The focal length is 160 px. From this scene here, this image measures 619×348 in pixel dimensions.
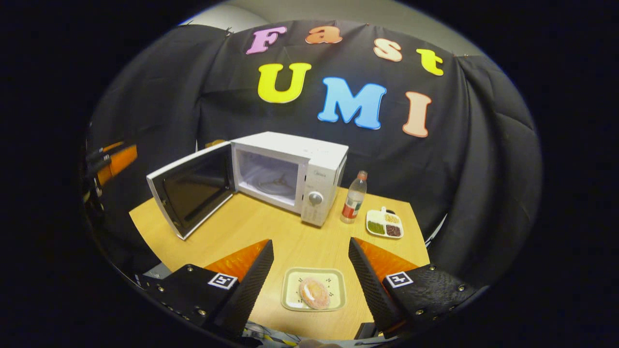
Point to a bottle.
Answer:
(354,197)

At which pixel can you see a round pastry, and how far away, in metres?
(315, 293), 0.254 metres

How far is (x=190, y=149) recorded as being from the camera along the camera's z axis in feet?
2.572

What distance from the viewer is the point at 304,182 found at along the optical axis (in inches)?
18.86

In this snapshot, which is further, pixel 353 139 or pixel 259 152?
pixel 353 139

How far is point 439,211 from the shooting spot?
2.453 ft

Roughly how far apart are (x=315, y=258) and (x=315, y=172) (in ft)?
0.914

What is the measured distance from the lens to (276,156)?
48.2 cm

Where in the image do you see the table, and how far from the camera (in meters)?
(271,231), 0.463 meters

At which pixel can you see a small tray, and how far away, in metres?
[290, 290], 0.278 metres

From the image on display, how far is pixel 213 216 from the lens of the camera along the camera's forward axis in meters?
0.466

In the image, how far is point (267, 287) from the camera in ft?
0.905

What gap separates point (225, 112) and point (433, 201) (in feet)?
4.854

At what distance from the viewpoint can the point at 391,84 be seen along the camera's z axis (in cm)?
62.3

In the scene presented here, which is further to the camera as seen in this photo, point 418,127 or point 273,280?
point 418,127

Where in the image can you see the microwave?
[310,164]

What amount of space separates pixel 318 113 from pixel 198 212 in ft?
2.560

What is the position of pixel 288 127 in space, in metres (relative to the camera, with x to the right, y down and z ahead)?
(-0.131, -0.327, 0.862)

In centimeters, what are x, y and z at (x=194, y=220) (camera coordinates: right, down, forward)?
(-38.6, 16.4, 38.9)

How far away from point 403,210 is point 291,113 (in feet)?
2.756

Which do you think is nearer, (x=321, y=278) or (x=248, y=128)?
(x=321, y=278)

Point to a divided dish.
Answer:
[386, 224]

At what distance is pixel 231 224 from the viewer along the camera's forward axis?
455 millimetres
